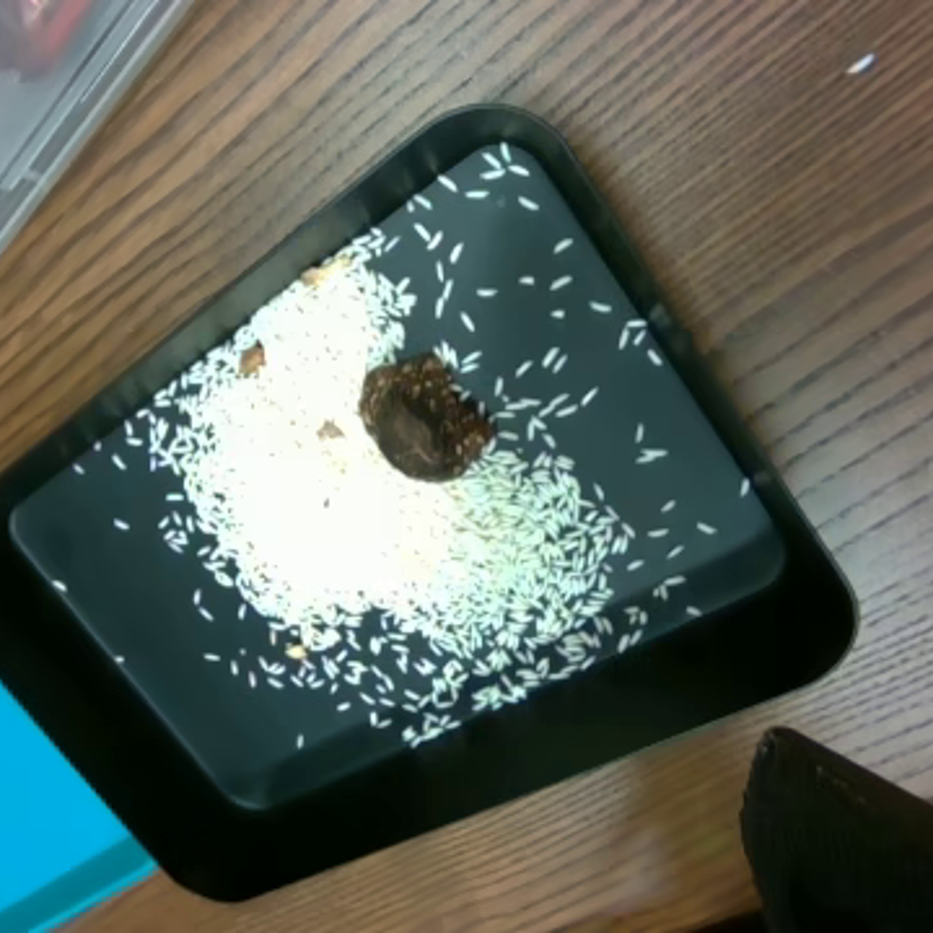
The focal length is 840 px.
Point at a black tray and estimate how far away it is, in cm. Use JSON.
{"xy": [252, 807], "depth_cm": 36.1}
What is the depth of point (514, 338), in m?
0.261
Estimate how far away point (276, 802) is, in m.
0.357
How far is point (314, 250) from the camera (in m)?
0.266
